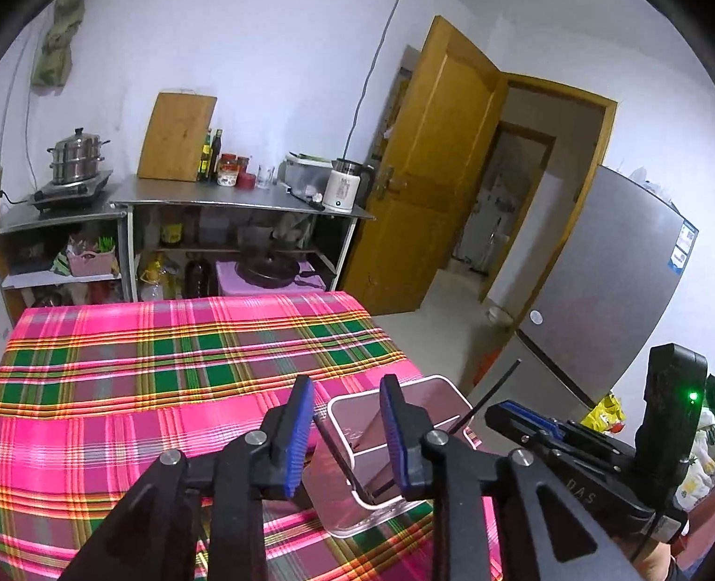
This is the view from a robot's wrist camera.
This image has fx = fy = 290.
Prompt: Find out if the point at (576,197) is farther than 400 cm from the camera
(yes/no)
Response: No

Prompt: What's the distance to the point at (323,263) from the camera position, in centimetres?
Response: 161.3 cm

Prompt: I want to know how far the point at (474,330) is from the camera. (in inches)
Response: 92.5 in

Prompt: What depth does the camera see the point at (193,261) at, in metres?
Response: 1.374 m

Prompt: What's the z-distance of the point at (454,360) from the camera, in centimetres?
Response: 186.7 cm

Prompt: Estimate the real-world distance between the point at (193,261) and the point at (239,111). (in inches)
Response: 33.0 in

